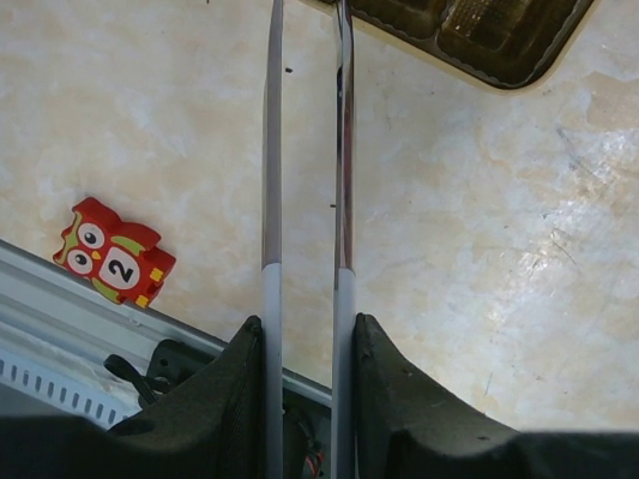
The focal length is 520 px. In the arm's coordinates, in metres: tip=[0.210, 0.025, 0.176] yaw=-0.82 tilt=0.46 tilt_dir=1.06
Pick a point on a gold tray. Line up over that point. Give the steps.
Gold tray: at (468, 10)
Spot straight below the gripper: (355, 176)
Gap right in the image ≈ 0.051 m
Gap up in the image ≈ 0.087 m
Image right, in the arm's axes = (cos(yaw), sin(yaw)) = (cos(-0.82), sin(-0.82)) = (0.682, -0.731)
Image up, in the arm's axes = (-sin(yaw), cos(yaw)) = (0.731, 0.682)
Move = gap right × image right + gap up × image up = 0.051 × (0.682, -0.731) + 0.087 × (0.731, 0.682) = (0.098, 0.022) m
Goal = tip + move = (0.210, 0.025) + (0.098, 0.022) = (0.308, 0.047) m
Distance to move = √(0.098² + 0.022²) = 0.100 m
Lined up already (within 0.02 m)? 0.100 ≥ 0.02, so no
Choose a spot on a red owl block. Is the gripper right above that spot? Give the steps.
Red owl block: at (114, 261)
Spot straight below the gripper: (355, 176)
Gap right in the image ≈ -0.151 m
Gap up in the image ≈ -0.058 m
Image right, in the arm's axes = (cos(yaw), sin(yaw)) = (cos(-0.82), sin(-0.82)) = (0.682, -0.731)
Image up, in the arm's axes = (-sin(yaw), cos(yaw)) = (0.731, 0.682)
Move = gap right × image right + gap up × image up = -0.151 × (0.682, -0.731) + (-0.058) × (0.731, 0.682) = (-0.145, 0.071) m
Goal = tip + move = (0.210, 0.025) + (-0.145, 0.071) = (0.065, 0.096) m
Distance to move = √((-0.145)² + 0.071²) = 0.161 m
Lined up (within 0.02 m)? 0.161 ≥ 0.02, so no
